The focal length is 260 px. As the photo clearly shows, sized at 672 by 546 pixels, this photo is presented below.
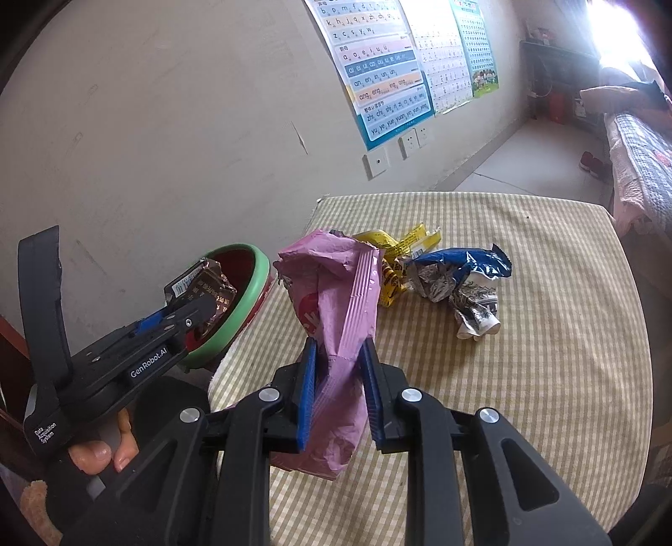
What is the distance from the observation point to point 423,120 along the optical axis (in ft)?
2.63

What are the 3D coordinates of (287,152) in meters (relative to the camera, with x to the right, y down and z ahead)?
(-0.125, -0.335, 0.595)

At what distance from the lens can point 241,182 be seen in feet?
1.86

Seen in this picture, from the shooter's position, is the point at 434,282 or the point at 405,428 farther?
the point at 434,282

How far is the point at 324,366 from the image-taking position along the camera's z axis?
4.09 inches

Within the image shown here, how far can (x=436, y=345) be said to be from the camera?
0.24 metres

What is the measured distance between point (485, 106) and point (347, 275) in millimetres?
1509

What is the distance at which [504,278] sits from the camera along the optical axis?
0.851ft

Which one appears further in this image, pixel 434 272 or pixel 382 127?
pixel 382 127

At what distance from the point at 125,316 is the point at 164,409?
0.44 m

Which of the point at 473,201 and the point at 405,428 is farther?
the point at 473,201

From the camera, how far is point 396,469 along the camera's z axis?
18.2 centimetres

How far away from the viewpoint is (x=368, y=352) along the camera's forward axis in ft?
0.34

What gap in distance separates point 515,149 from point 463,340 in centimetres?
162.8

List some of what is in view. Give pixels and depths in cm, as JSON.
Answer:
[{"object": "pink bag", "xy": [336, 302], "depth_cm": 12.4}, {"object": "brown wrapper", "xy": [206, 285], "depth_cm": 19.0}]

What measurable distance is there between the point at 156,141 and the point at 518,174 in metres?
1.51

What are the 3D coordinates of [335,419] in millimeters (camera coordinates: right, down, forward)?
(0, 57, 97)

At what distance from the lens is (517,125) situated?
4.183ft
